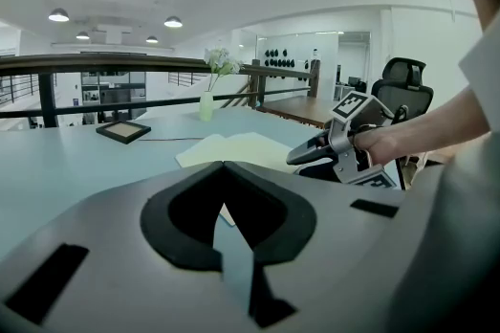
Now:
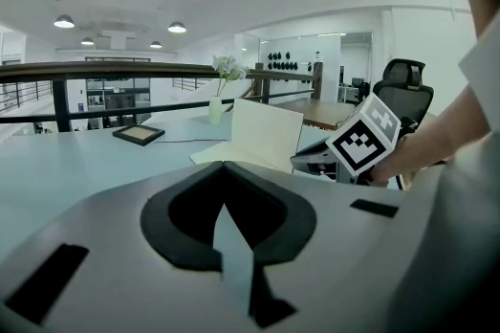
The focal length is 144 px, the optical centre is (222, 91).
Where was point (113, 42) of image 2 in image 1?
[108, 36]
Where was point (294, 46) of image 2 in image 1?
[292, 43]
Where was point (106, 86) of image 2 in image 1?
[101, 81]
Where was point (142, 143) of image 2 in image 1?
[126, 140]
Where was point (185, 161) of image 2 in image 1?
[170, 161]
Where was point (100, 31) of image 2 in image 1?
[96, 25]
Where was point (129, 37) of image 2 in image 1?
[125, 32]
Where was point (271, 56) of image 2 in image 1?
[268, 53]
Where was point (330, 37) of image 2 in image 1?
[328, 35]
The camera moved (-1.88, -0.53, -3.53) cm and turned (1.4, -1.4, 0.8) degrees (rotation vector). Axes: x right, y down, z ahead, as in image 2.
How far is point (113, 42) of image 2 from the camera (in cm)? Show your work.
Same point in image 1: (108, 36)
Lens distortion: too large to triangulate
Depth by eye ≈ 443.3 cm
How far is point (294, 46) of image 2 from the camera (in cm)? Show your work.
Same point in image 1: (292, 43)
Lens distortion: too large to triangulate
Depth by eye ≈ 400.2 cm
